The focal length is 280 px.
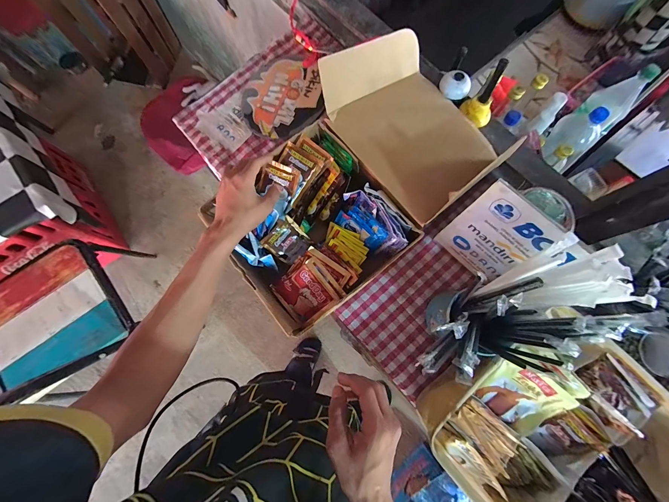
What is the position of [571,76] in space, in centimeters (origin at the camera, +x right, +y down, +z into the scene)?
(83.2, -61.4, 99.3)

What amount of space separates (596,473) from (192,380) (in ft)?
4.698

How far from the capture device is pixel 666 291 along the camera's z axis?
1.042 feet

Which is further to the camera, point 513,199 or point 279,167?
point 279,167

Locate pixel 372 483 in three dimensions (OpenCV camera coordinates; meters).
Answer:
(0.038, 0.233, 0.283)

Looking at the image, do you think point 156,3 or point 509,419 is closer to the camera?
point 509,419

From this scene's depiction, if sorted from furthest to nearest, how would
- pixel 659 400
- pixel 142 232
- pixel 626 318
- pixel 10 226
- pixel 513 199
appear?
pixel 142 232 → pixel 10 226 → pixel 659 400 → pixel 513 199 → pixel 626 318

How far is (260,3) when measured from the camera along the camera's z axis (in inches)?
30.74

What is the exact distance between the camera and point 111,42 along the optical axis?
5.784 feet

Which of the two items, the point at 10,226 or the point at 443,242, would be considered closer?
the point at 443,242

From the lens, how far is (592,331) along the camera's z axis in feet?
0.919

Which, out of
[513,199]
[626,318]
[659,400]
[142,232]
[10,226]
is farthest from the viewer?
[142,232]

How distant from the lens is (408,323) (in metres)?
0.511

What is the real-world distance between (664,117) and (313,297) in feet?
1.542

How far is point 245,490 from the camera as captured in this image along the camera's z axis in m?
0.253

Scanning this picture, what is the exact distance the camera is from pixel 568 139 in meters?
0.636

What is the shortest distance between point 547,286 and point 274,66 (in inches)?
26.37

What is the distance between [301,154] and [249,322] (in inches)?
42.60

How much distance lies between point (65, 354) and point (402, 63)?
124.3cm

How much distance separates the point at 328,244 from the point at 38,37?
2.624m

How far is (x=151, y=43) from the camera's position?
170.7 cm

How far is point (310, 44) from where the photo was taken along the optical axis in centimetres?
63.1

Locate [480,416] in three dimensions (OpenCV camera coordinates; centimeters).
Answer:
(19.8, 22.4, 38.3)
